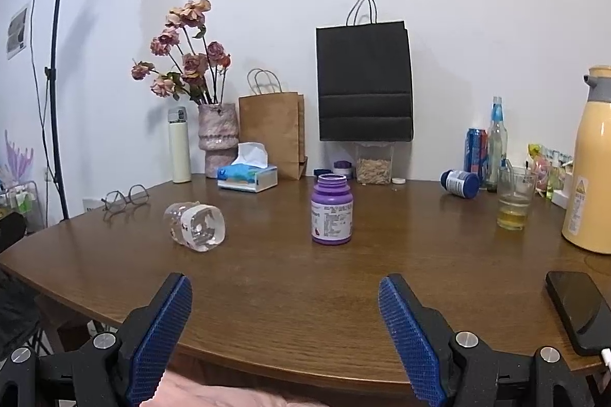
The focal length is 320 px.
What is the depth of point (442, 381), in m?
0.061
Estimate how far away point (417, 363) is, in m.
0.076
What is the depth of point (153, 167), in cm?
122.0
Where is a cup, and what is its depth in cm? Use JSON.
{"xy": [197, 226], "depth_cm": 44.5}
